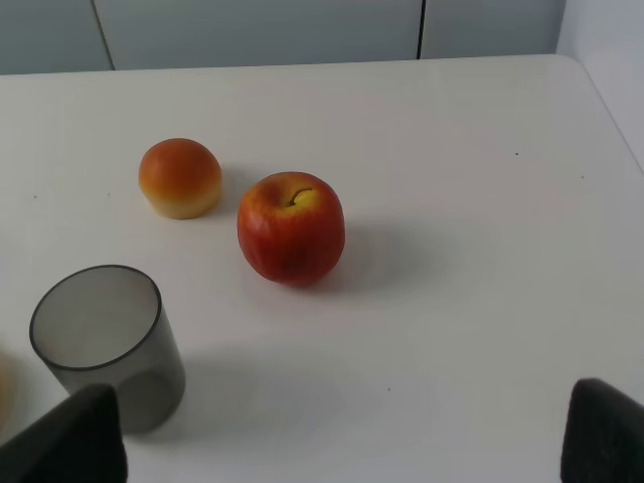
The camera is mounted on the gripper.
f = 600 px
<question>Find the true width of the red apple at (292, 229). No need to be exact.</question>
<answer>In reality, the red apple at (292, 229) is 8 centimetres wide.</answer>
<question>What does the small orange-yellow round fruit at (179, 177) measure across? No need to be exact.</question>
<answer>To fit around the small orange-yellow round fruit at (179, 177), the fingers should spread 7 centimetres.</answer>
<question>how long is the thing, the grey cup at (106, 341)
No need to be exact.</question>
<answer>The object referred to as the grey cup at (106, 341) is roughly 11 centimetres long.</answer>
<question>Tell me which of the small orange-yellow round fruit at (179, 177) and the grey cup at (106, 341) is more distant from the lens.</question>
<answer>When the small orange-yellow round fruit at (179, 177) and the grey cup at (106, 341) are compared by camera distance, the farther is the small orange-yellow round fruit.</answer>
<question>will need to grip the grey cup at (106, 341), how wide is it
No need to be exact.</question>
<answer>Side to side, the width of the grey cup at (106, 341) is about 7 centimetres.</answer>
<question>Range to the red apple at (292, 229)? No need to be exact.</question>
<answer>Looking through the camera, the red apple at (292, 229) is about 41 centimetres away.</answer>
